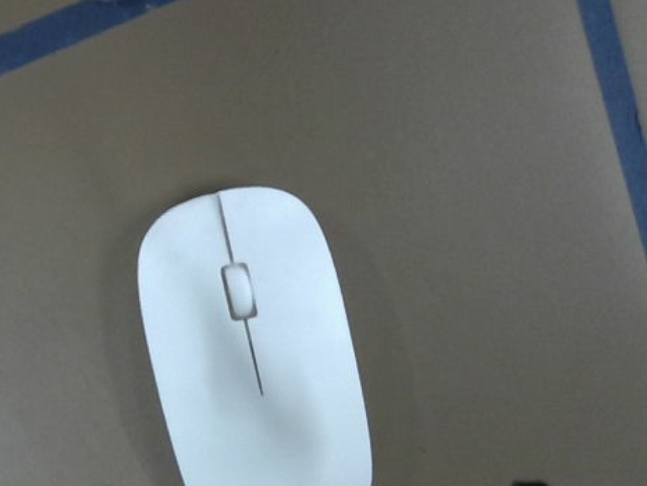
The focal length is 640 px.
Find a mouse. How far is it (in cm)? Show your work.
Pixel: (248, 334)
Endpoints: (156, 386), (352, 342)
Span in pixels = sqrt((352 - 156)^2 + (386 - 342)^2) = 201 px
Actual span: about 5.7 cm
Distance from the camera = focal length * actual span / span in pixels = 640 * 5.7 / 201 = 18.1 cm
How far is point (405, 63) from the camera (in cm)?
19.3
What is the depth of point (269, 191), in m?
0.183
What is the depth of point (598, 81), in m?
0.199
